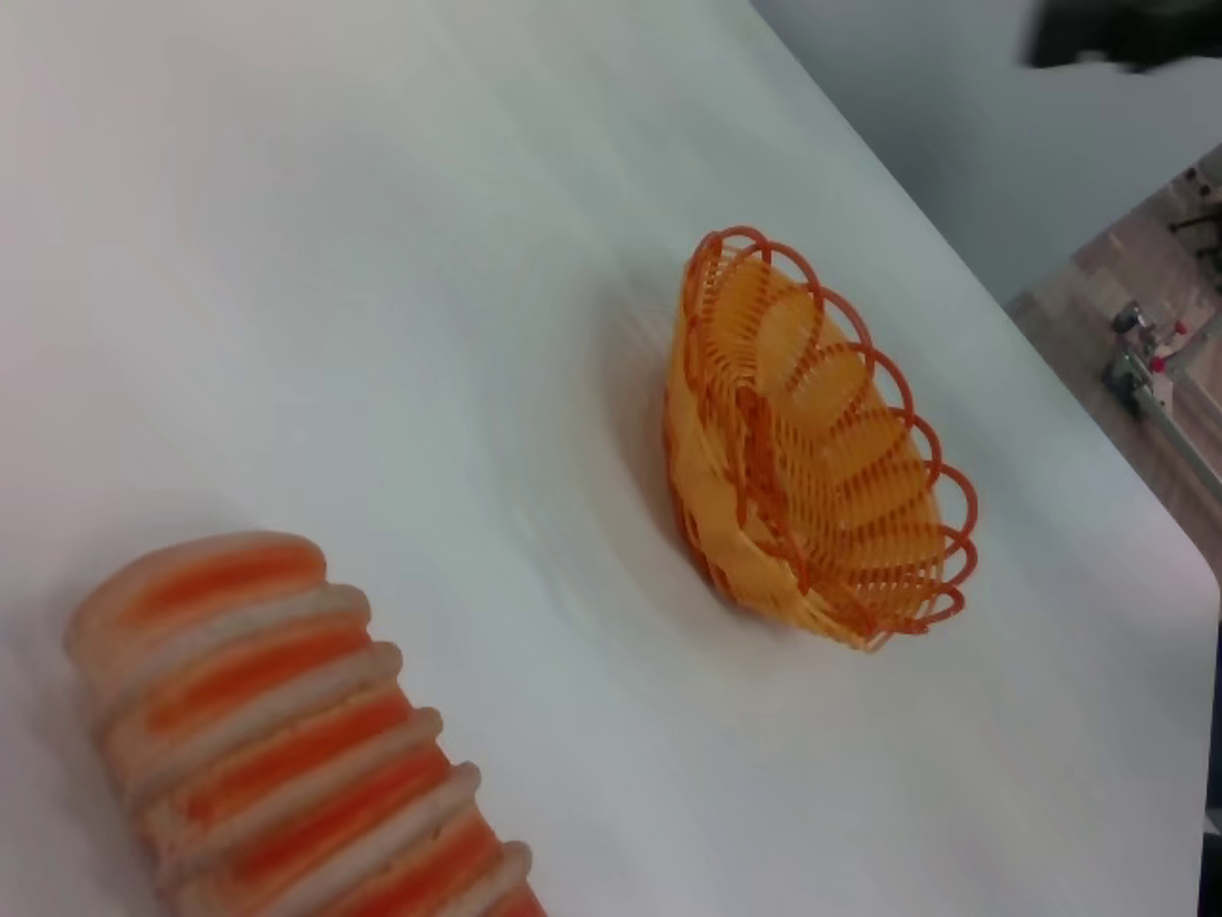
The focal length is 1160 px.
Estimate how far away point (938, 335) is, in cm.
68.8
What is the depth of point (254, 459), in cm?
31.8
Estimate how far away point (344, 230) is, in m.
0.392
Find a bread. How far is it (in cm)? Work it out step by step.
Position in the image: (287, 784)
Edges: (152, 854), (404, 696)
Size in the image = √((404 − 152)² + (854 − 696)²) = 297 px
Physical size ≈ 6.1 cm
Depth = focal length × physical size / size in the image = 1160 × 6.1 / 297 = 23.8 cm
